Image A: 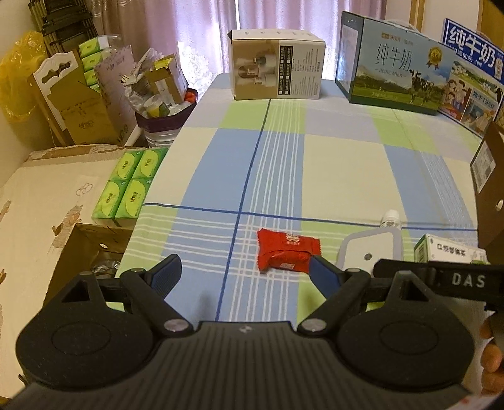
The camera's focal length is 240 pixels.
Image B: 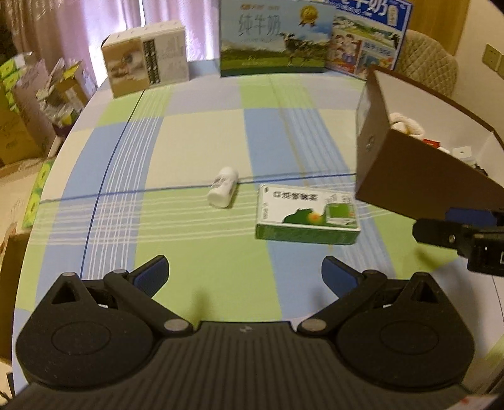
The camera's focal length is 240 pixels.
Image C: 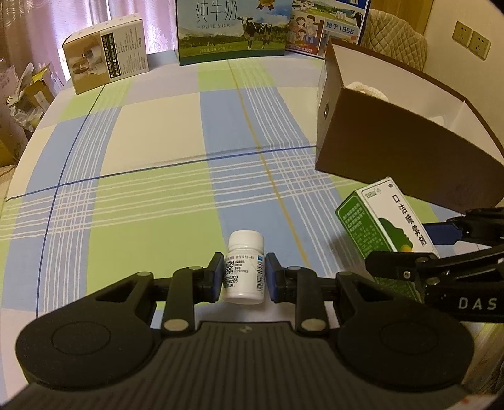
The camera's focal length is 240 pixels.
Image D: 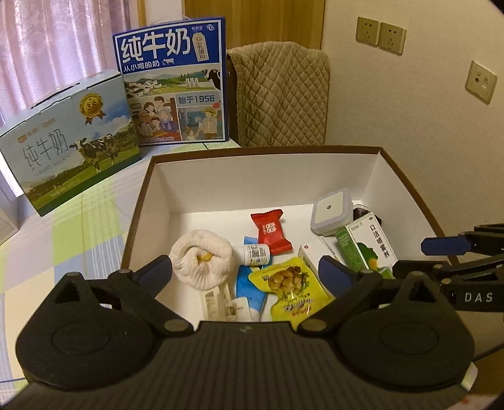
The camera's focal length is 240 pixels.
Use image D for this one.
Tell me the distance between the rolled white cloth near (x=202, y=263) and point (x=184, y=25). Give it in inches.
approx. 15.9 inches
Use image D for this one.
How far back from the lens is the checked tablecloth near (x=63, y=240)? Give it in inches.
approx. 12.9 inches
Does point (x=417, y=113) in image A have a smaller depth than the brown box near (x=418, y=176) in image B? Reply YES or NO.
NO
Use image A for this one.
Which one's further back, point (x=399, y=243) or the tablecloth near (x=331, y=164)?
the tablecloth near (x=331, y=164)
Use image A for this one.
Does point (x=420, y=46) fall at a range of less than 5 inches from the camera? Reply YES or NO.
NO
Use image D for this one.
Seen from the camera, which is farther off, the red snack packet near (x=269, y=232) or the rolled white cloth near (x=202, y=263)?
the red snack packet
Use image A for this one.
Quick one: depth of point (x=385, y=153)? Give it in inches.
approx. 13.3 inches
